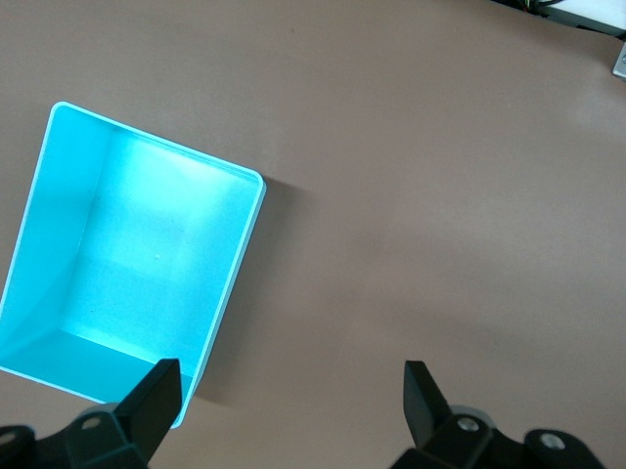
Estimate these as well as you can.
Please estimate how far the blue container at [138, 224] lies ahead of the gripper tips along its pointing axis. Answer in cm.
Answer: ~36.0 cm.
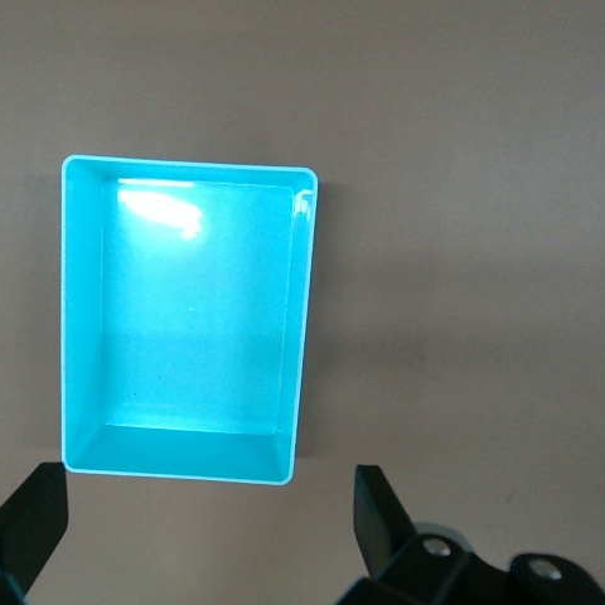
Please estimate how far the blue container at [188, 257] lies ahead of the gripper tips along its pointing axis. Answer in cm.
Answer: ~41.6 cm.
